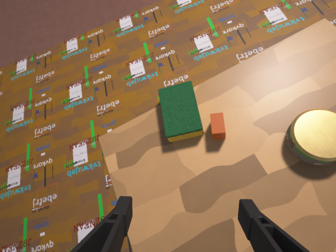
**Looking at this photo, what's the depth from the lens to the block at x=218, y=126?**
The camera is 14.1 inches from the block at x=218, y=126.

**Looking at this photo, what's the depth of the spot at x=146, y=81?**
The camera is 18.8 inches from the spot at x=146, y=81.

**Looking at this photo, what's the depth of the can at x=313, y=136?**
The camera is 12.5 inches from the can at x=313, y=136.

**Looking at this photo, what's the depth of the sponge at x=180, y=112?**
The camera is 15.3 inches from the sponge at x=180, y=112.

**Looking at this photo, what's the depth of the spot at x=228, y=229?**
The camera is 12.9 inches from the spot at x=228, y=229.

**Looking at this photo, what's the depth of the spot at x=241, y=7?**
The camera is 19.4 inches from the spot at x=241, y=7.

